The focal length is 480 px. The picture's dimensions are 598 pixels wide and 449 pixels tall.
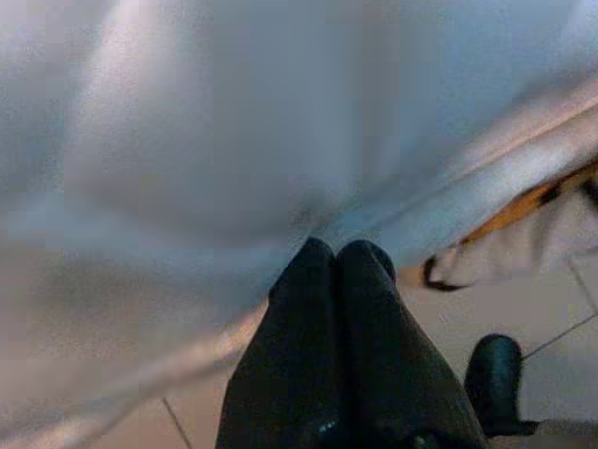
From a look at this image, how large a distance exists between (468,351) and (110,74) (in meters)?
0.616

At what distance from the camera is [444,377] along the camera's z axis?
6.5cm

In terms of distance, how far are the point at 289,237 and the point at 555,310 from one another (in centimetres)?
63.0

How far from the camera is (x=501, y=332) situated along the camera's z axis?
60.3 cm

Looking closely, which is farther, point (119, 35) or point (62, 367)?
point (62, 367)

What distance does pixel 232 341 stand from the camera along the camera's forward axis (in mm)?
106

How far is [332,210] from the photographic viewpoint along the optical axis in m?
0.091

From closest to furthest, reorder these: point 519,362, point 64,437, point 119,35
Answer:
1. point 119,35
2. point 64,437
3. point 519,362

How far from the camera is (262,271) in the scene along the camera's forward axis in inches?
3.62

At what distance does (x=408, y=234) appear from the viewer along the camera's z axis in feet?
0.353

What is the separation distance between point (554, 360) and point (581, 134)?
0.588 m

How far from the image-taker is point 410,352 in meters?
0.064

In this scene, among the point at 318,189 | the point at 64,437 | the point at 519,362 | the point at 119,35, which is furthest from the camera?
the point at 519,362

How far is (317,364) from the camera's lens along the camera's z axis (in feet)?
0.206

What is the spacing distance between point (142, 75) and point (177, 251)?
30 mm

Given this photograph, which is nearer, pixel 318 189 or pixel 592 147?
pixel 318 189

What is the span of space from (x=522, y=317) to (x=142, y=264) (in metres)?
0.623

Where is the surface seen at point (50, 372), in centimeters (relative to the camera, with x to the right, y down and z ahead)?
(-5.1, 3.0, 9.5)

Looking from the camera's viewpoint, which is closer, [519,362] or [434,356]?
[434,356]

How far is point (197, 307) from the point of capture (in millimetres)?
93

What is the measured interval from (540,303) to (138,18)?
2.145 feet

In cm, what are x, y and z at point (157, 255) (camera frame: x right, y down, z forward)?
(-2.4, 0.5, 8.0)

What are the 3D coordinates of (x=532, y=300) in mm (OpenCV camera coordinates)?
(300, 98, 609)
